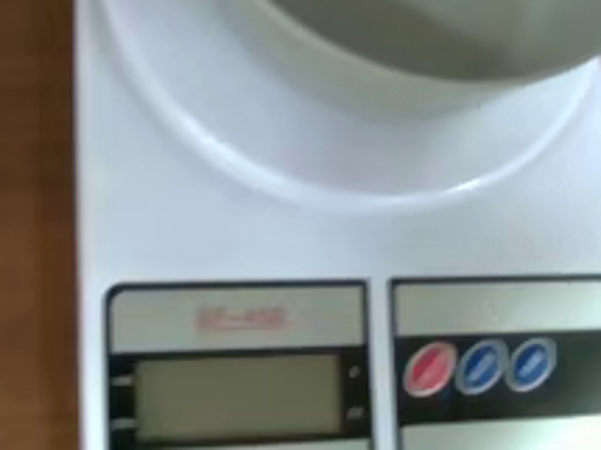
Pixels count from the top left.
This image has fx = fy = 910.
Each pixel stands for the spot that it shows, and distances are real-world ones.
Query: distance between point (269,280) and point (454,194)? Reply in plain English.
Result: 5.3 cm or so.
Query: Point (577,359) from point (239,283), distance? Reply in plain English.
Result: My estimate is 9.6 cm.
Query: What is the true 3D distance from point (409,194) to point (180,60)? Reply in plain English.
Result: Around 6.7 cm, point to point.
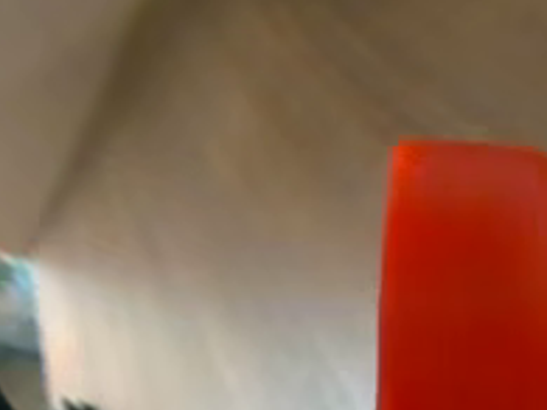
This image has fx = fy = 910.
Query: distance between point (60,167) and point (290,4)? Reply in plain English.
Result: 46.3 cm or so.
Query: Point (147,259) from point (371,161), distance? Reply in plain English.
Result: My estimate is 28.5 cm.
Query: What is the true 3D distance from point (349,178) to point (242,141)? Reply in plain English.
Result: Around 15.4 cm, point to point.
